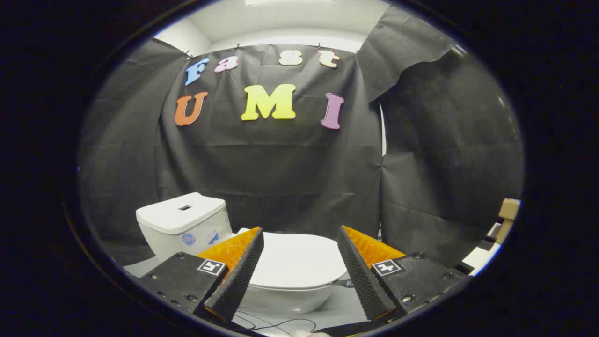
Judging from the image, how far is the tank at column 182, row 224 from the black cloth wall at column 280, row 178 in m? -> 0.83
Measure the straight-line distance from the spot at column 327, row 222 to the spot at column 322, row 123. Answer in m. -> 0.89
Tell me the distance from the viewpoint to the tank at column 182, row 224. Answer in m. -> 0.29
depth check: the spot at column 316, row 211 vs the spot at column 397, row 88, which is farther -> spot at column 316, row 211
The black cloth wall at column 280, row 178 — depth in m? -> 1.09
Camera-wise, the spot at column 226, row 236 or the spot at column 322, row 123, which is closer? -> spot at column 226, row 236
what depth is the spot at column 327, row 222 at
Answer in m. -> 1.16
